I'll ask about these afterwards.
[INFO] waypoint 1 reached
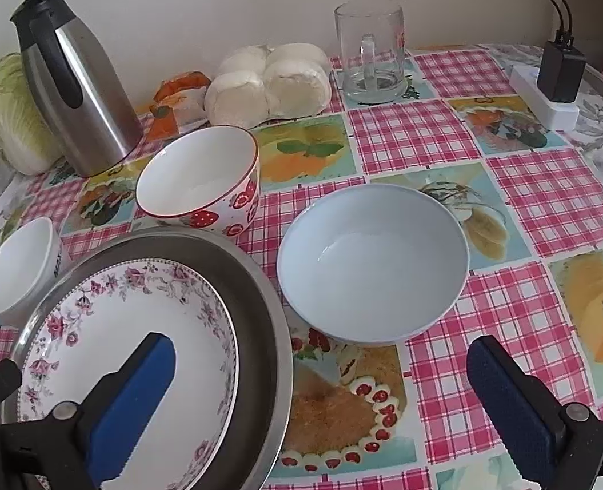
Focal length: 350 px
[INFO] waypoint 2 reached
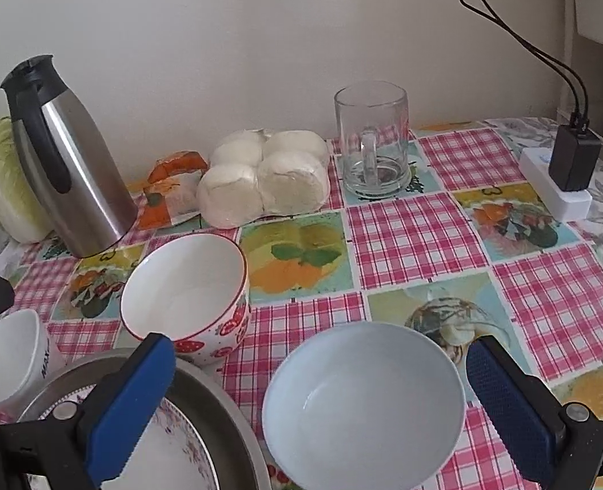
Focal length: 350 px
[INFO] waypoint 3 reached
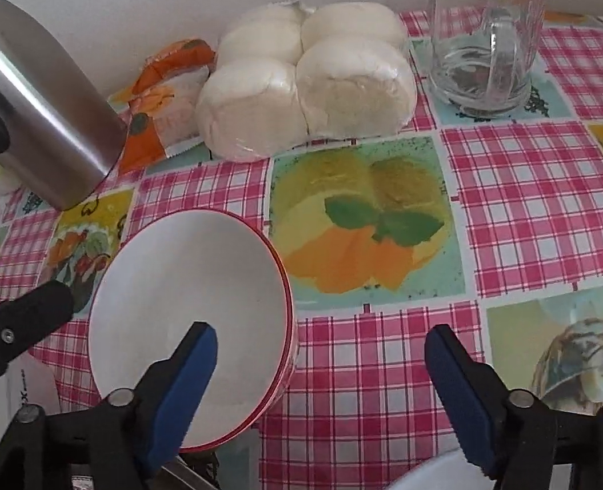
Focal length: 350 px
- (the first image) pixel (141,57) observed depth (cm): 49.3
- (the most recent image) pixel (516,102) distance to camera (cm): 20.2
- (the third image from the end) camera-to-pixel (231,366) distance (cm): 17.5
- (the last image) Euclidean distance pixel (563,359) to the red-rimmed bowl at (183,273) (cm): 20.7
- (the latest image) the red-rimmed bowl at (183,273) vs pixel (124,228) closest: red-rimmed bowl at (183,273)
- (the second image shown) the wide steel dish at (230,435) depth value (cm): 17.4
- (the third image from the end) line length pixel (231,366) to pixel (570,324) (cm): 22.6
